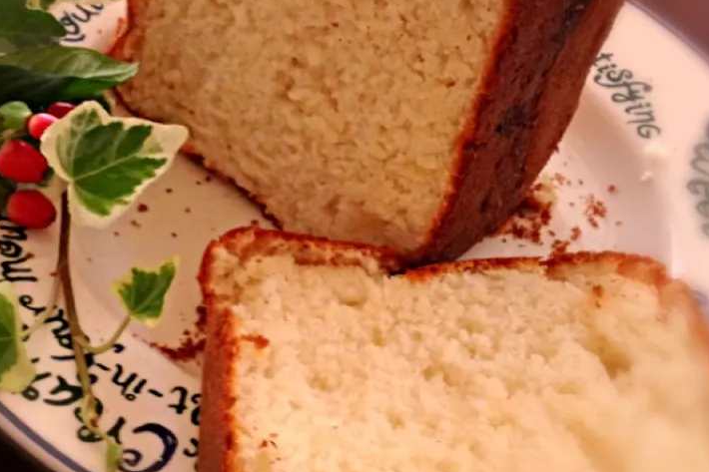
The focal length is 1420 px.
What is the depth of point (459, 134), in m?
0.397
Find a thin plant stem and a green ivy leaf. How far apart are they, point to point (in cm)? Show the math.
Thin plant stem: at (74, 321), depth ≈ 36.5 cm
Green ivy leaf: at (41, 78), depth ≈ 37.4 cm
Offset across the image ≈ 6.4 cm
Depth offset = 37.4 - 36.5 = 0.9 cm
Distance = √(offset across the image² + depth offset²) = √(6.4² + 0.9²) = 6.5 cm
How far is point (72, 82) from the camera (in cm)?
37.5
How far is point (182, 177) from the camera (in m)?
0.450
